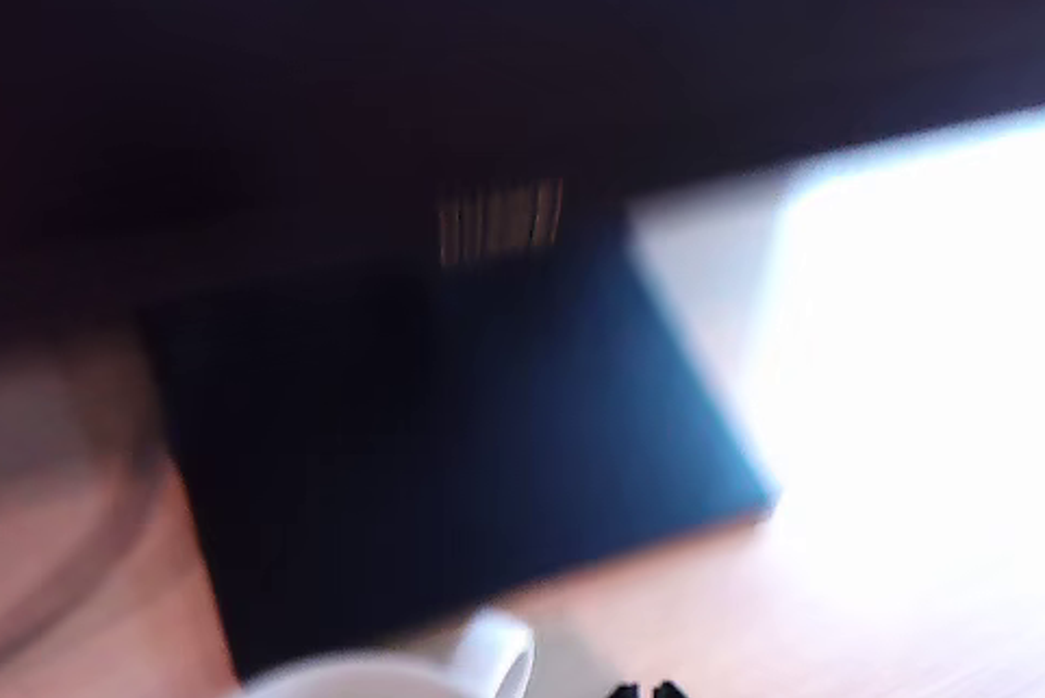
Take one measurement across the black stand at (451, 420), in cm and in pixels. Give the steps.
True span: about 18.4 cm
Endpoints: (189, 497), (681, 354)
Apparent span = sqrt((681 - 189)^2 + (497 - 354)^2) = 512 px
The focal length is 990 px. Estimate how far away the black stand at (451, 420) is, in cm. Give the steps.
Distance = focal length * true span / apparent span = 990 * 18.4 / 512 = 35.6 cm
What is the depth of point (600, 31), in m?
0.212
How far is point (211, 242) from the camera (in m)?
0.219
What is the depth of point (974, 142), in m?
0.493
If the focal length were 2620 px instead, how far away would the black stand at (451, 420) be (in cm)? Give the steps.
Distance = focal length * true span / apparent span = 2620 * 18.4 / 512 = 94.2 cm
